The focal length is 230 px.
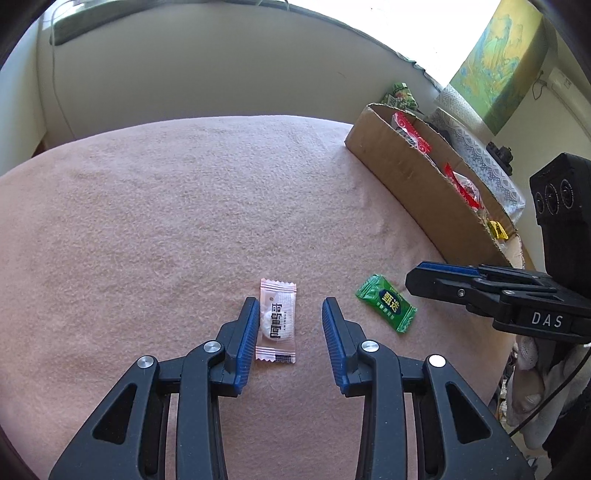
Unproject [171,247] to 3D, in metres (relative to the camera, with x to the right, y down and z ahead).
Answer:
(-0.074, 0.001, 0.126)

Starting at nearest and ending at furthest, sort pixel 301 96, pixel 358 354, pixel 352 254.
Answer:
pixel 358 354, pixel 352 254, pixel 301 96

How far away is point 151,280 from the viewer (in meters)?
0.111

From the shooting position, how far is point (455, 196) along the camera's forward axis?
16.2 centimetres

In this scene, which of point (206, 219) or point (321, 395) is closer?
point (321, 395)

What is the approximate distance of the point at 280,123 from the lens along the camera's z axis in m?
0.239

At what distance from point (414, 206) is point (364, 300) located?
127mm

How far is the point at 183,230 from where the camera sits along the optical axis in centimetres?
13.5

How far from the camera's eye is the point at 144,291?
10.7cm

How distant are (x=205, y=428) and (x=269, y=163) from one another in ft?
0.642

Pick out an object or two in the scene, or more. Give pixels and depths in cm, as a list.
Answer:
- pink blanket (177,222): 13.6 cm
- pink candy (278,320): 12.3 cm
- green candy (386,303): 14.6 cm

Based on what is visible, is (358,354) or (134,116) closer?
(358,354)

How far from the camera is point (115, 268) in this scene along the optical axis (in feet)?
0.347

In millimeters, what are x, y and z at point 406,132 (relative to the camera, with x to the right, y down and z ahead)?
(118, -115, 190)

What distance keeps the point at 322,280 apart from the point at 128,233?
13.3cm

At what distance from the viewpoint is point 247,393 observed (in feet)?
0.316

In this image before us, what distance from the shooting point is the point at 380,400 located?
0.051 metres

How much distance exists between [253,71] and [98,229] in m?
0.602
